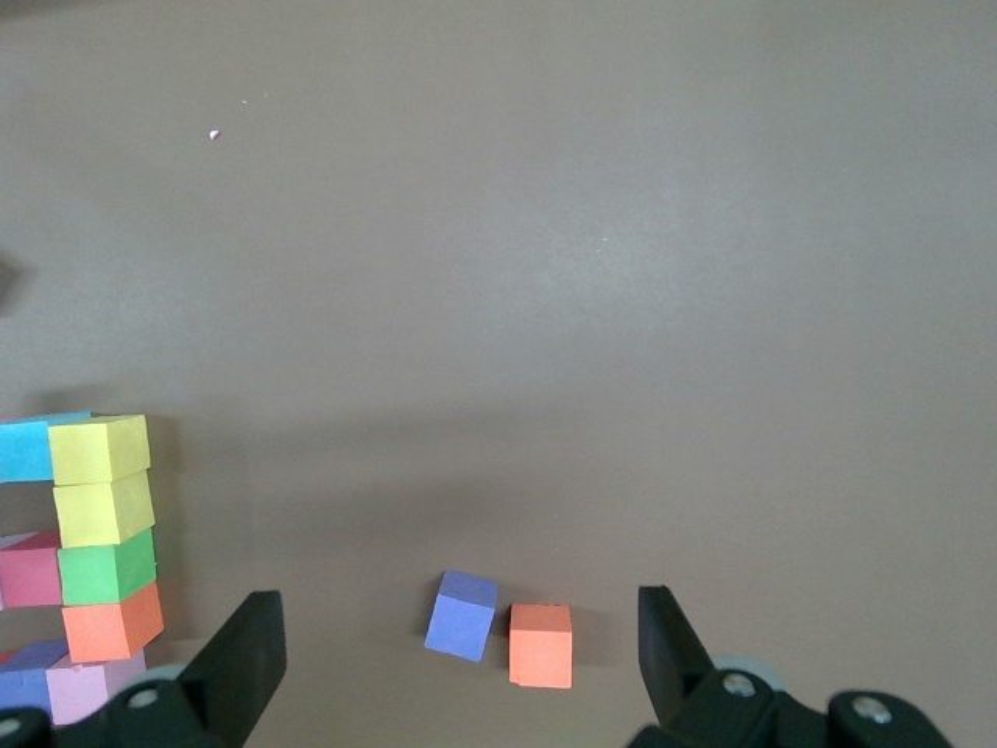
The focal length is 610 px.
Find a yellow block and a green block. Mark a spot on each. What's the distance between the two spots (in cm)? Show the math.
Yellow block: at (98, 513), depth ≈ 59.0 cm
Green block: at (98, 572), depth ≈ 59.5 cm
Gap in the image plane ≈ 6.0 cm
Depth gap = 59.5 − 59.0 = 0.5 cm
Total distance = √(gap in the image plane² + depth gap²) = √(6.0² + 0.5²) = 6.0 cm
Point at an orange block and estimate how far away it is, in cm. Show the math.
Position in the image: (116, 630)
Edges: (108, 603), (123, 657)
Span in pixels = √((123 − 108)² + (657 − 603)²) = 56 px
True span ≈ 5.8 cm
Distance = focal length × true span / span in pixels = 610 × 5.8 / 56 = 63.2 cm
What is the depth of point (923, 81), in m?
0.591
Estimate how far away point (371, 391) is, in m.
0.635
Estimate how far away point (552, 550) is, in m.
0.644
